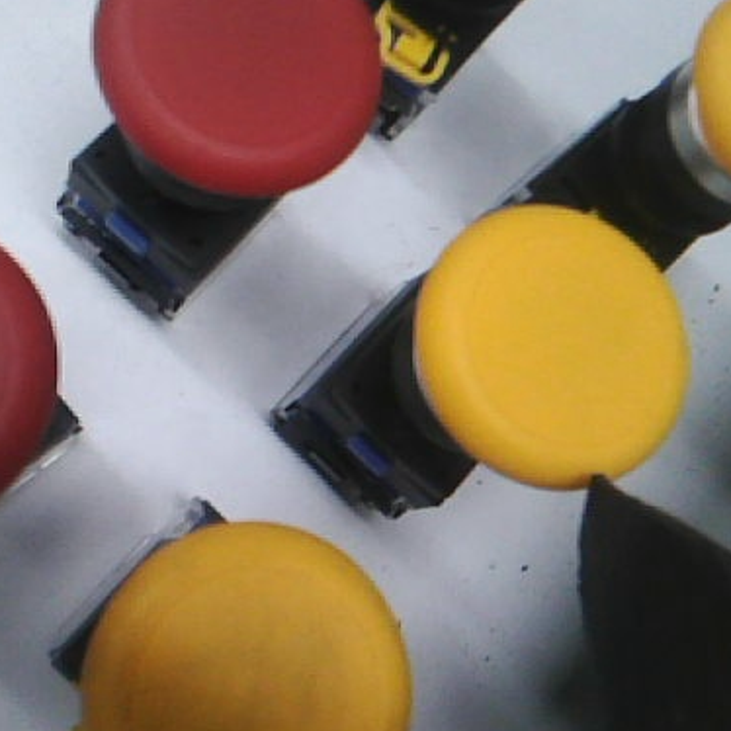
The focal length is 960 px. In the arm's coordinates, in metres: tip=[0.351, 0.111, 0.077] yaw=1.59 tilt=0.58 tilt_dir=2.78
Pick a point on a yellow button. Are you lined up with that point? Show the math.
Yellow button: at (241, 687)
Where the gripper would land: (268, 627)
Offset right in the picture ≈ -0.004 m
Offset up in the picture ≈ -0.006 m
Picture right, in the arm's axes = (cos(yaw), sin(yaw)) = (cos(1.59), sin(1.59)) = (-0.019, 1.000)
Picture up, in the arm's axes = (-sin(yaw), cos(yaw)) = (-1.000, -0.019)
Move = offset right × picture right + offset up × picture up = -0.004 × (-0.019, 1.000) + (-0.006) × (-1.000, -0.019) = (0.006, -0.004) m
Goal = tip + move = (0.351, 0.111) + (0.006, -0.004) = (0.357, 0.107) m
Distance to move = √(0.006² + (-0.004)²) = 0.007 m
Lined up (within 0.02 m)? 0.007 < 0.02, so yes
